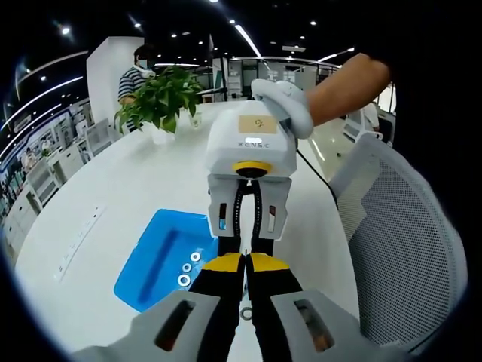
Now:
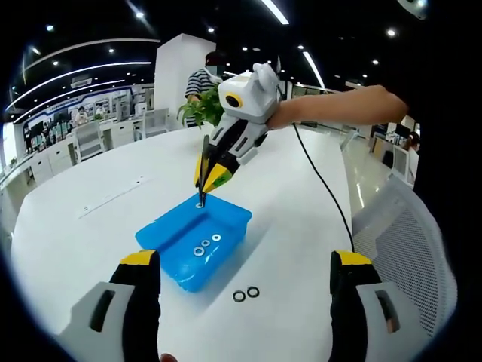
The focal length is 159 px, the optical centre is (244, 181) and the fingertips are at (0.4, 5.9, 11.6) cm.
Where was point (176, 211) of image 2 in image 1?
[144, 240]
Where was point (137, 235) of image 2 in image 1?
[116, 287]
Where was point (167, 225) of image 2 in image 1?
[141, 262]
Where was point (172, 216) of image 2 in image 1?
[142, 249]
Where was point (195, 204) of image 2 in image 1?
[157, 226]
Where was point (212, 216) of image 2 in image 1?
[181, 232]
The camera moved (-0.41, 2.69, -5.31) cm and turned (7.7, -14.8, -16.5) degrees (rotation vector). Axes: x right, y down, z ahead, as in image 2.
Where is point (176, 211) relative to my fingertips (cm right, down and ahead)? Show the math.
Same point in image 1: (144, 240)
Lens distortion: too large to triangulate
Estimated depth ≈ 26.6 cm
Right of the camera ≈ -12.2 cm
Down from the camera ≈ 5.4 cm
From the fingertips = (right, down, depth) - fingertips = (-12.2, 5.4, 26.6) - (0.4, 5.9, 11.6) = (-12.6, -0.5, 15.0) cm
Between the fingers? no
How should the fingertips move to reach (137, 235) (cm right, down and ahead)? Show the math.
Same point in image 1: (116, 287)
Lens distortion: too large to triangulate
Estimated depth ≈ 19.4 cm
Right of the camera ≈ -16.4 cm
Down from the camera ≈ 8.3 cm
From the fingertips = (right, down, depth) - fingertips = (-16.4, 8.3, 19.4) - (0.4, 5.9, 11.6) = (-16.8, 2.4, 7.8) cm
Between the fingers? no
